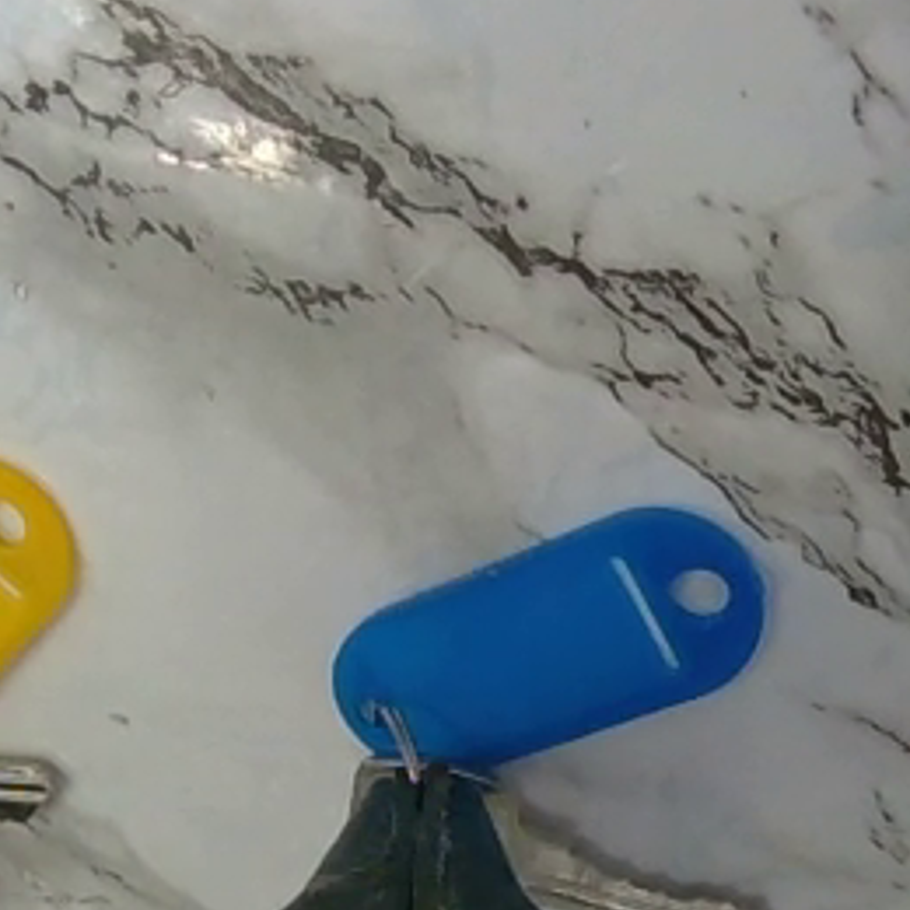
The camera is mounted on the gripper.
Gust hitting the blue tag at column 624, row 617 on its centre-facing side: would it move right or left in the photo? right
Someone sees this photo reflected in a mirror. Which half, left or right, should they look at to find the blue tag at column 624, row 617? left
